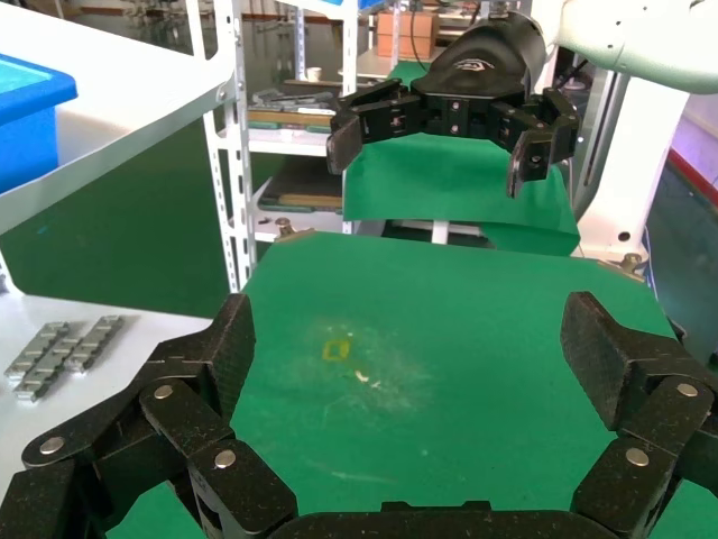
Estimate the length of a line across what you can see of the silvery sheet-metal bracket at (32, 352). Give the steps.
True size ≈ 11.0 cm
Opposite edges: (8, 378), (62, 322)
Size in the image = sqrt((62 - 8)^2 + (378 - 322)^2) = 78 px
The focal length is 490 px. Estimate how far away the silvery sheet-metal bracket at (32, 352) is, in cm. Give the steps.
Distance = focal length * true size / size in the image = 490 * 11.0 / 78 = 69.1 cm
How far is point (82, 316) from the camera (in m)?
0.800
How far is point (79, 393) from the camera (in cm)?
66.5
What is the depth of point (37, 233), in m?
2.365
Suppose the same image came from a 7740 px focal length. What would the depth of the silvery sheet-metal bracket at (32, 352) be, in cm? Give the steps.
Distance = focal length * true size / size in the image = 7740 * 11.0 / 78 = 1091.5 cm
